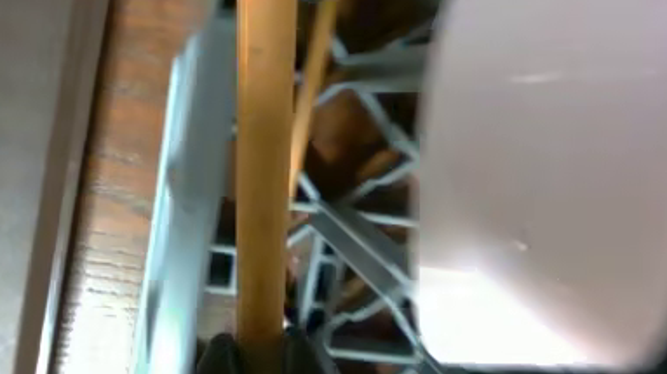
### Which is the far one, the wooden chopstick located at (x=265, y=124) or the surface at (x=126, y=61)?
surface at (x=126, y=61)

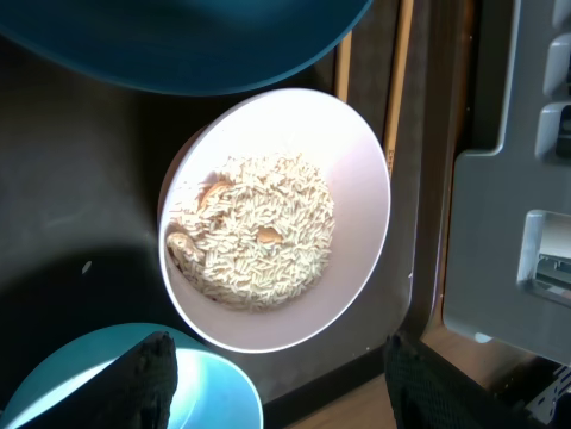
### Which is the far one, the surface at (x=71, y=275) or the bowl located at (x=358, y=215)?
bowl located at (x=358, y=215)

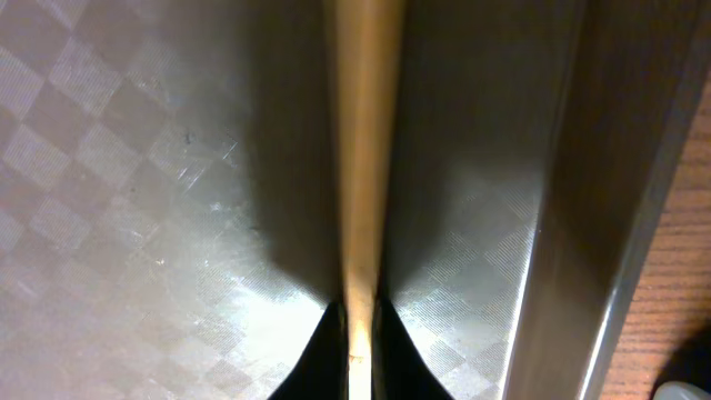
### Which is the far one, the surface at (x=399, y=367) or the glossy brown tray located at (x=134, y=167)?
glossy brown tray located at (x=134, y=167)

